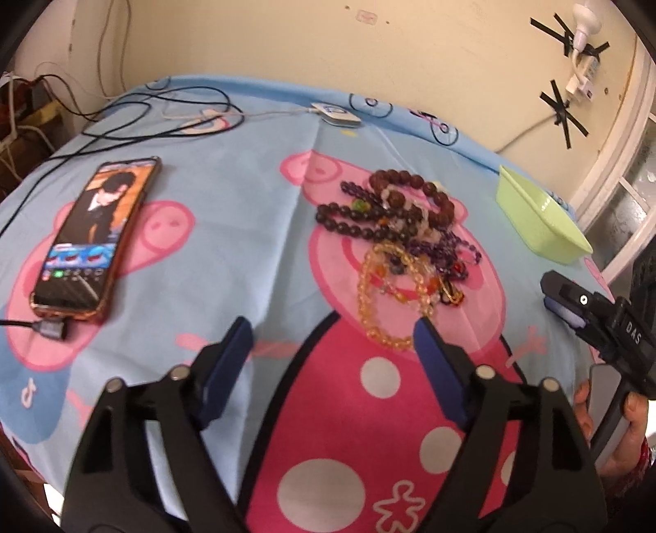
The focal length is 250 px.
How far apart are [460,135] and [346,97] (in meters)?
0.24

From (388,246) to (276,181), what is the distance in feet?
0.37

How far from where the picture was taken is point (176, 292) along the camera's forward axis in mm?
121

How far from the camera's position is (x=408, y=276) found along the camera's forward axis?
17.3 centimetres

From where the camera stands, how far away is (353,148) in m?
0.30

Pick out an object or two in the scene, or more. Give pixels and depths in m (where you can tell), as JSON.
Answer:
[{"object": "yellow bead bracelet", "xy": [383, 295]}, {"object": "small white charger", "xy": [334, 113], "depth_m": 0.364}, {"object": "phone", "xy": [99, 238]}]

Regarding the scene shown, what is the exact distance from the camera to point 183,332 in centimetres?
10.9

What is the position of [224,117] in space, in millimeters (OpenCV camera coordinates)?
(-152, -204, 295)

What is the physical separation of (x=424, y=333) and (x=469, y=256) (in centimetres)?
14.3

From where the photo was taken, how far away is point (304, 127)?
1.025 ft

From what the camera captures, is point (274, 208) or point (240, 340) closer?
point (240, 340)

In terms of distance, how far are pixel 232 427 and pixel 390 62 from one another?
1.759ft

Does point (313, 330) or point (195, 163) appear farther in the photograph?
point (195, 163)

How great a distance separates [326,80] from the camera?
0.39 m

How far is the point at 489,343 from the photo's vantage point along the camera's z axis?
150 mm

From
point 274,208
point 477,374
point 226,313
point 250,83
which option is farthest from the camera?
point 250,83

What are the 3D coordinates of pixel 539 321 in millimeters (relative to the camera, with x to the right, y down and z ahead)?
(202, 59, 178)

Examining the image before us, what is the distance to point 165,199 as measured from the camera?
16.3 cm
